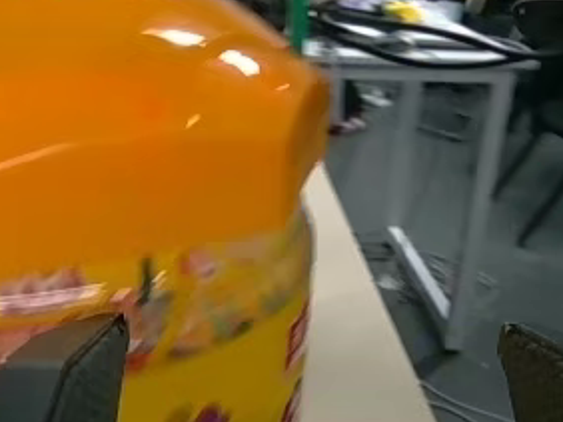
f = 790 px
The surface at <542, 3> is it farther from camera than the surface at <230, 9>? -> yes
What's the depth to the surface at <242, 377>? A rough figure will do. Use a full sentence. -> The picture puts the surface at <242, 377> at a depth of 15 cm.
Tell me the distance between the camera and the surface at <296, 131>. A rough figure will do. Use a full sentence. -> Looking through the camera, the surface at <296, 131> is about 13 cm away.
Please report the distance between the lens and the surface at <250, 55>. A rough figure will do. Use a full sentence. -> The surface at <250, 55> appears at a camera distance of 13 cm.
